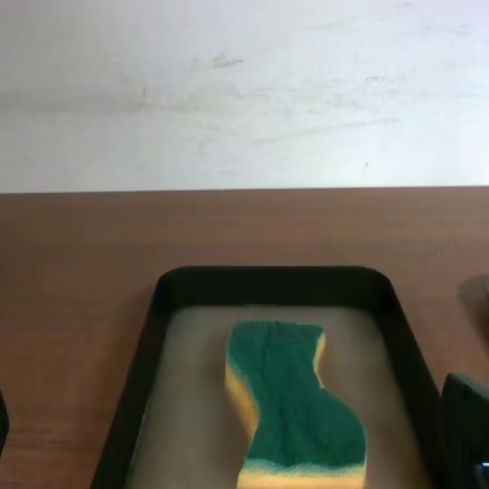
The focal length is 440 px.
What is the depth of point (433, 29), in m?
0.513
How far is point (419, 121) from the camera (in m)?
0.567
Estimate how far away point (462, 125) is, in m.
0.566
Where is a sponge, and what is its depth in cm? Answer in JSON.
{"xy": [307, 433], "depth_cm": 24.6}
